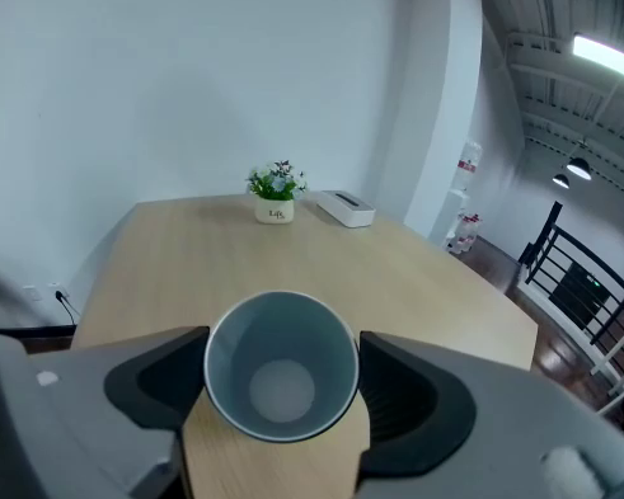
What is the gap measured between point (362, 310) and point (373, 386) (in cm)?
28.5

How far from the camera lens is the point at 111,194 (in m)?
0.472

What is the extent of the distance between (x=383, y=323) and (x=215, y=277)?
0.325m

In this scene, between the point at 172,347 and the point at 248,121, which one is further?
the point at 248,121

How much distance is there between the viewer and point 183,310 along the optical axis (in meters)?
0.266

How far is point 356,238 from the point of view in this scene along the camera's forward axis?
0.574 m

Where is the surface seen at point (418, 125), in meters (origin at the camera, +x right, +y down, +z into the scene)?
(0.558, -0.611, 0.817)

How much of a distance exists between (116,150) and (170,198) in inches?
11.01

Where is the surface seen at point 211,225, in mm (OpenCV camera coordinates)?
(-285, -68, 496)

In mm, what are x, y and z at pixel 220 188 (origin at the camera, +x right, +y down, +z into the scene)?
(-366, -248, 694)

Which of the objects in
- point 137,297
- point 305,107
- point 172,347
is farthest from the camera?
point 305,107

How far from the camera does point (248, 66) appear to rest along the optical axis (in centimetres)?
48.9

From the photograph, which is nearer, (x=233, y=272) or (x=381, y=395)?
(x=381, y=395)

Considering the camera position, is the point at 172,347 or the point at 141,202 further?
the point at 141,202

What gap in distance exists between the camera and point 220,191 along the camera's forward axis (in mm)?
702

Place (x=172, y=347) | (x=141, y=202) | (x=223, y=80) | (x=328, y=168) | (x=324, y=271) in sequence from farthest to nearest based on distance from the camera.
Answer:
(x=328, y=168) > (x=141, y=202) > (x=223, y=80) > (x=324, y=271) > (x=172, y=347)

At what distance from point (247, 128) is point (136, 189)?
1.614 ft

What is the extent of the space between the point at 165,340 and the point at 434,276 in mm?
570

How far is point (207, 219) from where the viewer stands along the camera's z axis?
0.526 m

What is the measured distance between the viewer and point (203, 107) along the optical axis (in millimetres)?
501

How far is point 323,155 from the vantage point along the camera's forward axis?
837mm

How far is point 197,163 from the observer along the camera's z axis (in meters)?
0.597

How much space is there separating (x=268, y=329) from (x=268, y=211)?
0.469 m
